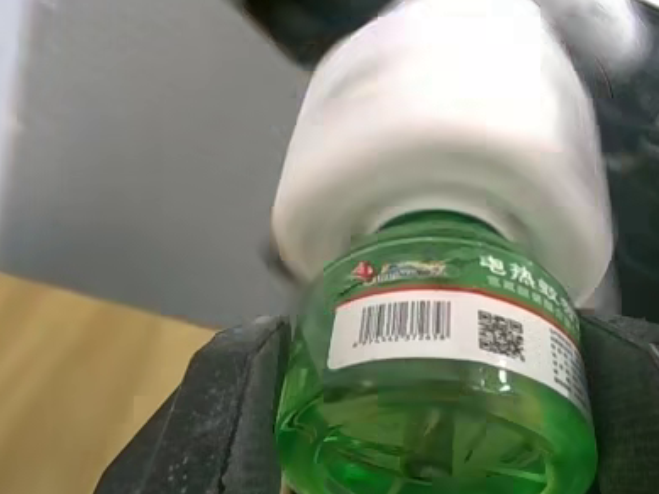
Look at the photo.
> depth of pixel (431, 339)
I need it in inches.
2.9
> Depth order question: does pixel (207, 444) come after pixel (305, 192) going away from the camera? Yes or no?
No
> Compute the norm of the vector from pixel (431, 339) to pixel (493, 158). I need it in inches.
1.4
